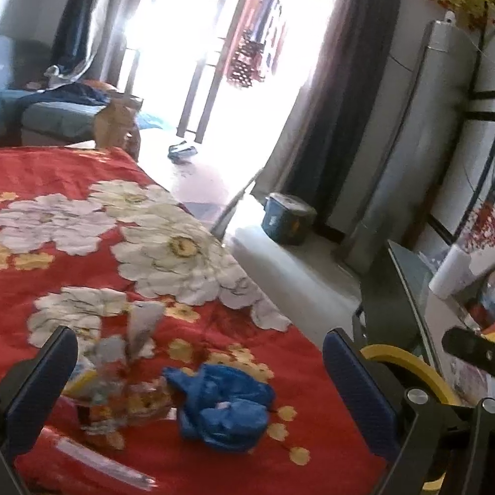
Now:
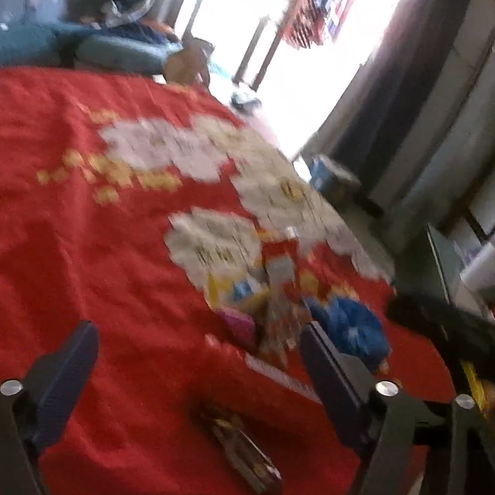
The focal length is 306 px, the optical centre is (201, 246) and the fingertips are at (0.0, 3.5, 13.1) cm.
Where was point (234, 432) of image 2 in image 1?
out of view
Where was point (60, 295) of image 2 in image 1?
out of view
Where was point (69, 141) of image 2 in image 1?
out of view
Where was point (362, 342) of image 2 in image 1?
[227, 419]
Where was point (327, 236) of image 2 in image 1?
[220, 292]
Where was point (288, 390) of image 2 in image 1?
[102, 474]
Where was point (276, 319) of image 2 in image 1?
[101, 401]
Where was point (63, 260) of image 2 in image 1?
out of view
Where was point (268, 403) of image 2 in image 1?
[80, 486]
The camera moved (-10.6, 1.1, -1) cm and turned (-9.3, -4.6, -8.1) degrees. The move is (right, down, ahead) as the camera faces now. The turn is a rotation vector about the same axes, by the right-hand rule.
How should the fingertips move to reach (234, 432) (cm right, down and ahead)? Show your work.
Same point in image 1: out of view, so can't triangulate
Depth ≈ 14.2 cm
Right of the camera ≈ 1.8 cm
Down from the camera ≈ 10.0 cm
From the fingertips = (right, down, depth) − fingertips = (1.8, 10.0, 14.2) − (0.0, 3.5, 13.1) = (1.8, 6.5, 1.1) cm
Between the fingers? no
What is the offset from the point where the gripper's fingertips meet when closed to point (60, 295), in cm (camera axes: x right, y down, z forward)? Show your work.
Same point in image 1: out of view, so can't triangulate
Depth ≈ 16.7 cm
Right of the camera ≈ -8.4 cm
Down from the camera ≈ 2.9 cm
From the fingertips = (right, down, depth) − fingertips = (-8.4, 2.9, 16.7) − (0.0, 3.5, 13.1) = (-8.4, -0.6, 3.6) cm
Between the fingers? no
